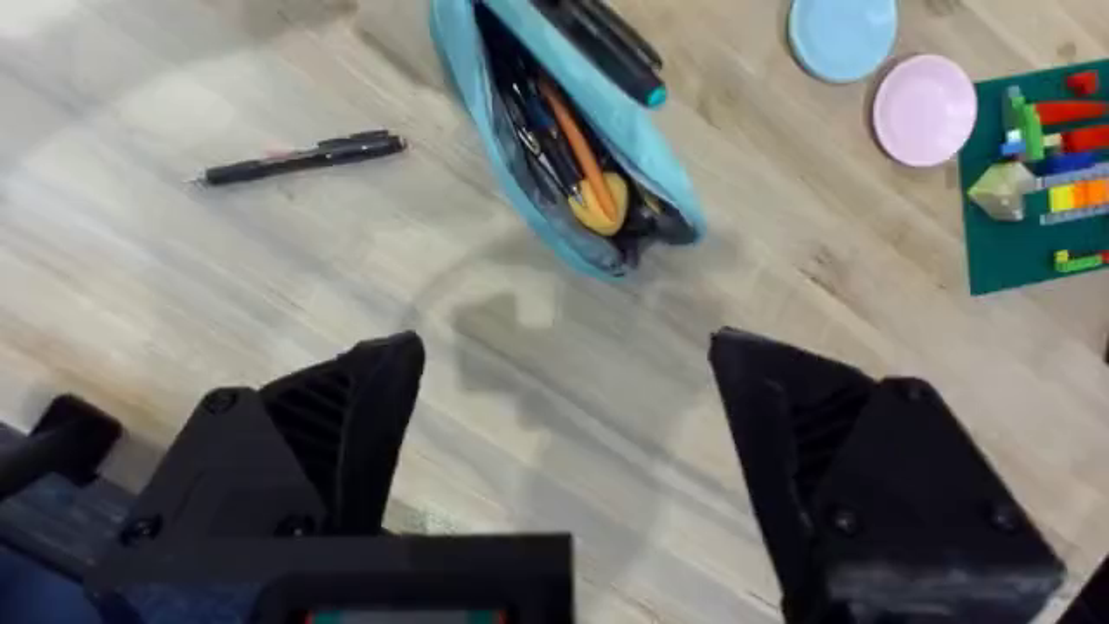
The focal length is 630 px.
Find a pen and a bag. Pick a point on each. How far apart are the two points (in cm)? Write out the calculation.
Pen: at (304, 160), depth: about 42.3 cm
Bag: at (564, 148), depth: about 41.3 cm
Offset across the image: about 17.4 cm
Depth offset = 42.3 - 41.3 = 1.0 cm
Distance = sqrt(offset across the image^2 + depth offset^2) = sqrt(17.4^2 + 1.0^2) = 17.4 cm
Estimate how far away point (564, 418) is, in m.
0.476
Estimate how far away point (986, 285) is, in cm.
49.6
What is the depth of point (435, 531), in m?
0.477
